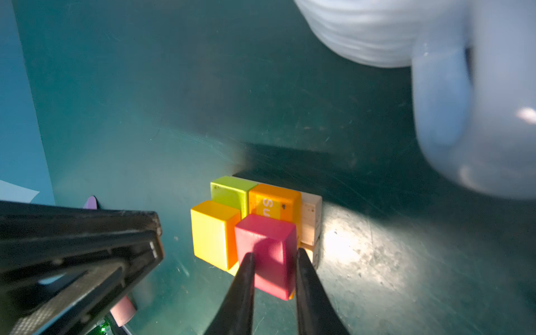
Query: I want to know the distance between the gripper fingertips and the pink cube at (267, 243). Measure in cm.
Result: 1.4cm
